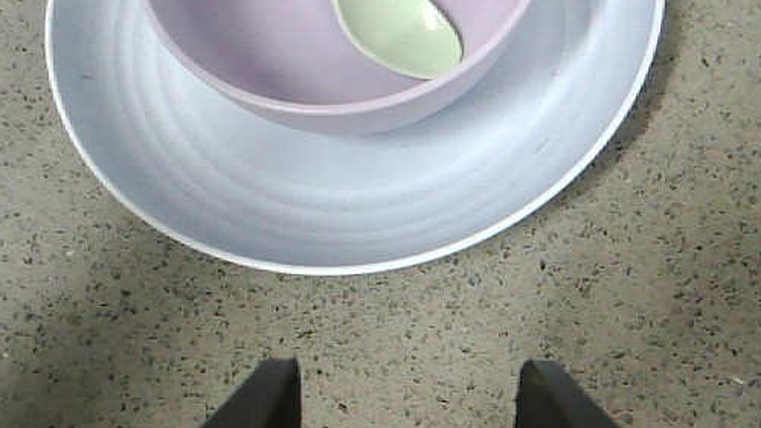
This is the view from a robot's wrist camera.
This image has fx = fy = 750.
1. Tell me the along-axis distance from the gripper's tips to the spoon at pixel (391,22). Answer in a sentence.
In the gripper's forward direction, the gap from the tips to the spoon at pixel (391,22) measures 18.6 centimeters.
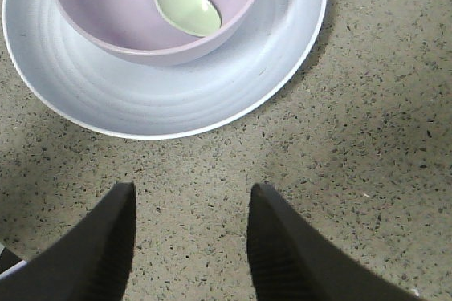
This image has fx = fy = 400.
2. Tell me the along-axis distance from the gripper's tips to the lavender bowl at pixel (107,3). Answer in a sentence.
In the gripper's forward direction, the gap from the tips to the lavender bowl at pixel (107,3) measures 18.3 centimeters.
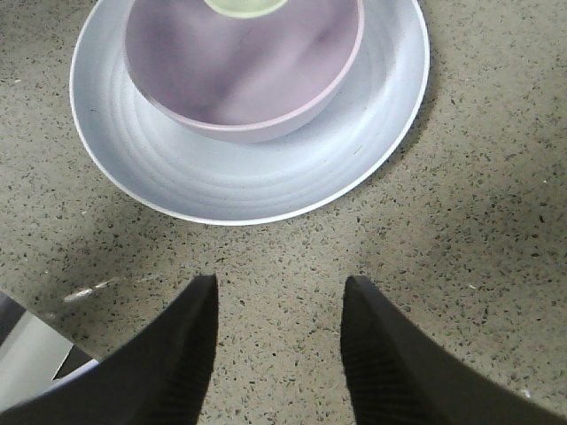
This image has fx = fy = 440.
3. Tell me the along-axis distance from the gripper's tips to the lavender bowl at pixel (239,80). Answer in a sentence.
In the gripper's forward direction, the gap from the tips to the lavender bowl at pixel (239,80) measures 19.7 centimeters.
